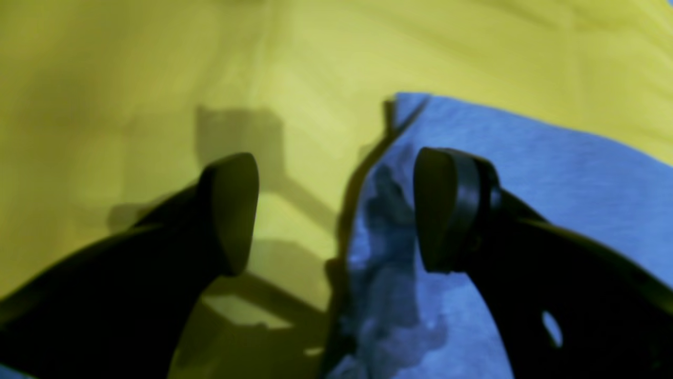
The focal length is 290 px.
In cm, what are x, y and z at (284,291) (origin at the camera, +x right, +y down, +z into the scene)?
(-2.6, 4.4, 12.9)

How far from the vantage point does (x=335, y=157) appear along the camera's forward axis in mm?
145

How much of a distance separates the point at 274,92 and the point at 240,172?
0.067 metres

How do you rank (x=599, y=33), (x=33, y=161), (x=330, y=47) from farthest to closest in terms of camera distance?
1. (x=599, y=33)
2. (x=330, y=47)
3. (x=33, y=161)

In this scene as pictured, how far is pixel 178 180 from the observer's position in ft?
0.410

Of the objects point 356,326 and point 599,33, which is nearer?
point 356,326

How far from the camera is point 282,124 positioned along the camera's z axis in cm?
14.2

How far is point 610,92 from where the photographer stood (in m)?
0.203

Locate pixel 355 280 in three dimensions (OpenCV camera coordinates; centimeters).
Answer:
(0.6, 4.0, 13.0)

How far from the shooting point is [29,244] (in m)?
0.109

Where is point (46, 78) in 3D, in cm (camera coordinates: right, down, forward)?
(-12.4, -4.8, 11.7)

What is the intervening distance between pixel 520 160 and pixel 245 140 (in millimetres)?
158

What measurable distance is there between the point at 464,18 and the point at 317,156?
0.449 ft

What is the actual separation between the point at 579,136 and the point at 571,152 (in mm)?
14

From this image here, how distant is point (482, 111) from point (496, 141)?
0.019 m

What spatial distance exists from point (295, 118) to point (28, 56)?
0.114m

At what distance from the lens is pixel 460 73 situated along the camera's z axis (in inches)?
6.89

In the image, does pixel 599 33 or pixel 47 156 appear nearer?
pixel 47 156

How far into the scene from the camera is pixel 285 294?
0.128m

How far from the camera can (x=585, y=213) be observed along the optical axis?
0.173 m

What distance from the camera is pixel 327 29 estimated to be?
15.8 centimetres

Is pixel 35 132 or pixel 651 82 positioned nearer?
pixel 35 132

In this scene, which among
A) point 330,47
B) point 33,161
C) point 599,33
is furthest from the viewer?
point 599,33
